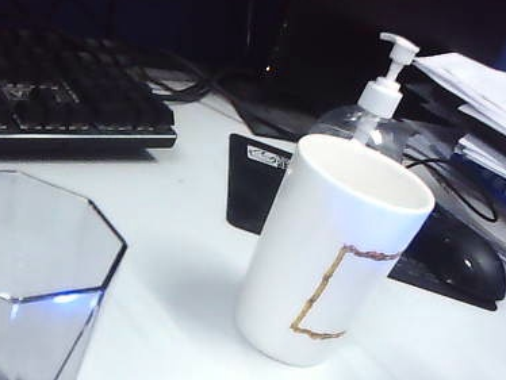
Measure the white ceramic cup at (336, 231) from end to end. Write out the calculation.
Physical size ~ 14.0 cm
Endpoints: (274, 357), (377, 151)
Size in pixels = sqrt((377 - 274)**2 + (357 - 151)**2) = 230 px
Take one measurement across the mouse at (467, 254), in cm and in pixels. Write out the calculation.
Physical size ~ 5.5 cm
Endpoints: (446, 284), (481, 235)
Size in pixels = sqrt((481 - 446)**2 + (284 - 235)**2) = 60 px
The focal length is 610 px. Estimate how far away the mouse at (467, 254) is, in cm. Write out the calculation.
Depth = focal length * physical size / size in pixels = 610 * 5.5 / 60 = 55.9 cm
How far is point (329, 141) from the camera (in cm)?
36.1
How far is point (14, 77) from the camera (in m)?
0.473
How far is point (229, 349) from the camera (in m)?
0.367
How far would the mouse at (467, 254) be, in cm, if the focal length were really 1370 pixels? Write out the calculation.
Depth = focal length * physical size / size in pixels = 1370 * 5.5 / 60 = 125.6 cm
